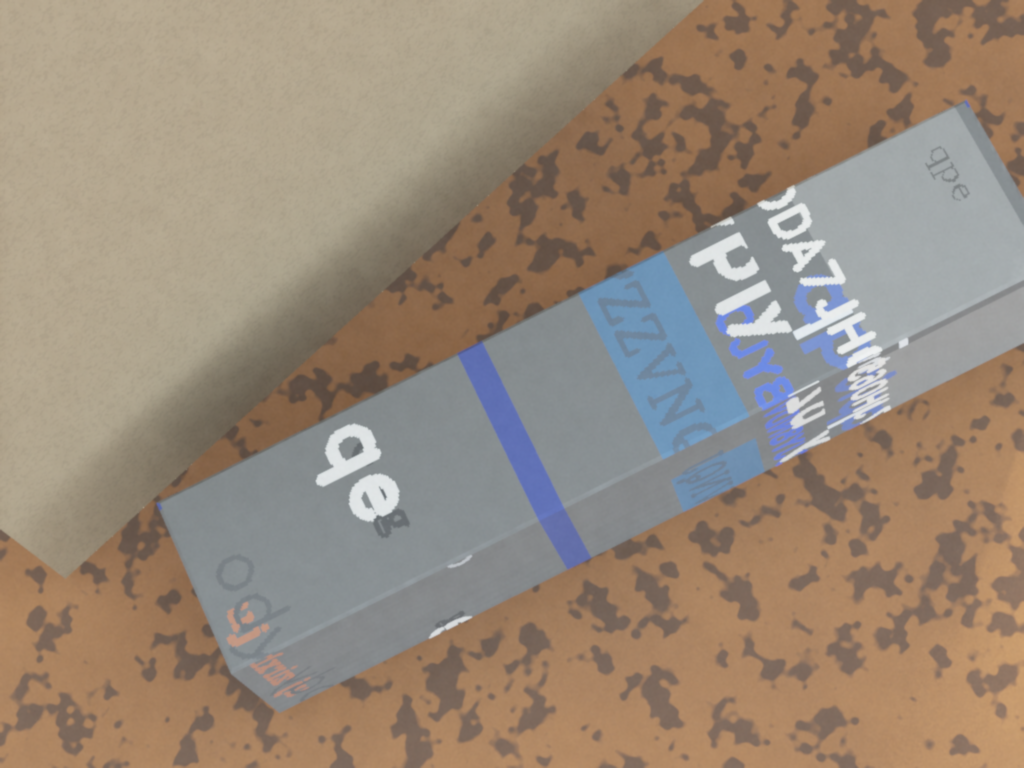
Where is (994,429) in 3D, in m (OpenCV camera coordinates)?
(0.105, 0.010, 0.621)

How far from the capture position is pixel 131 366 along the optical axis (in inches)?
23.24

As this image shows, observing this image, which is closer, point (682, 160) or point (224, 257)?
point (224, 257)

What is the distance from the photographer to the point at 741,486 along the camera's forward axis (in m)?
0.626

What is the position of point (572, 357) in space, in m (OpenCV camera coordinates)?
(0.013, -0.006, 0.595)

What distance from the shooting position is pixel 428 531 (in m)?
0.588

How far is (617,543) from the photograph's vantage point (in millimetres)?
625

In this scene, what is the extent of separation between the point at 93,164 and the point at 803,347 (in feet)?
0.511

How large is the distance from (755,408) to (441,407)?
66 mm

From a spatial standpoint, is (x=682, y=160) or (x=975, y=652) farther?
(x=682, y=160)

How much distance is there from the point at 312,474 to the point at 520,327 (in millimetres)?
53

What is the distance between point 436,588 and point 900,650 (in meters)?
0.101

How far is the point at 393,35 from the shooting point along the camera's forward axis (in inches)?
22.27

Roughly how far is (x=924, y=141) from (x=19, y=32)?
21.0 cm

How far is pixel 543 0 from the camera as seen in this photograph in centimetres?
60.2

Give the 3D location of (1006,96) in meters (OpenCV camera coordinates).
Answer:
(0.112, -0.065, 0.644)

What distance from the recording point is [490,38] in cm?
59.7

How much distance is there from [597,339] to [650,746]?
9.0 cm

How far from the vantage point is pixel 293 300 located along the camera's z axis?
0.623 metres

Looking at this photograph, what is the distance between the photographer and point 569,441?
58.9cm
